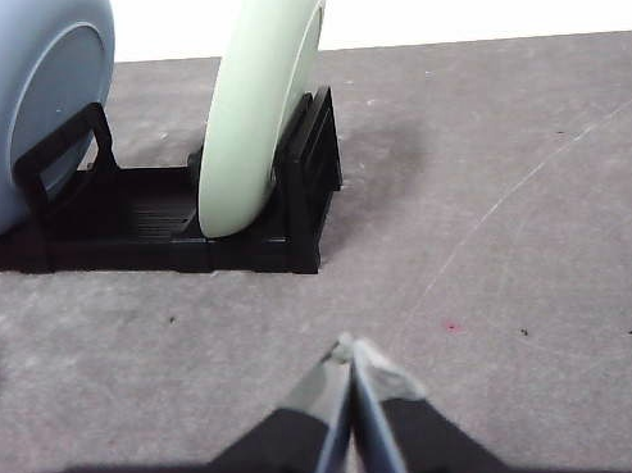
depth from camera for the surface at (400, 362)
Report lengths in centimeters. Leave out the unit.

28.9

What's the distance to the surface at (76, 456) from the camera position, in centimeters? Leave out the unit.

26.9

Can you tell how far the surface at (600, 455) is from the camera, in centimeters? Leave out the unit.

23.0

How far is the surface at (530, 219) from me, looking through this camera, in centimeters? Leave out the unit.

37.6

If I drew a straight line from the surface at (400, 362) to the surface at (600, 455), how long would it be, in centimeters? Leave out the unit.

9.8

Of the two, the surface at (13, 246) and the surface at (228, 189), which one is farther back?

surface at (13, 246)

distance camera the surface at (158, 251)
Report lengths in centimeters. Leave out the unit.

37.6

